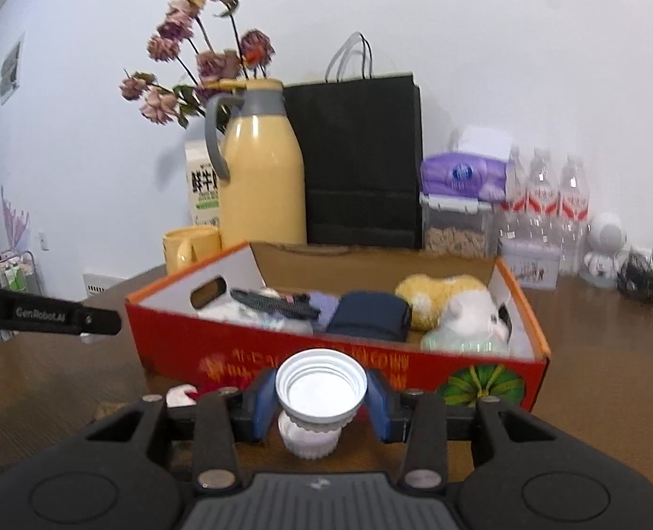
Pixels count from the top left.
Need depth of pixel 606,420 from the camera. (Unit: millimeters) Somewhere near 193 millimeters.
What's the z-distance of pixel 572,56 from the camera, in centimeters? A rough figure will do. 45 centimeters or so.
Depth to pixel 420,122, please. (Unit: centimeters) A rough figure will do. Estimated at 53 centimeters.
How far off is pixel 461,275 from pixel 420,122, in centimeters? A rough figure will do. Looks like 29 centimeters.
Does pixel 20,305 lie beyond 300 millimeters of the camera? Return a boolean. False
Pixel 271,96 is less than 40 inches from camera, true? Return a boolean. True
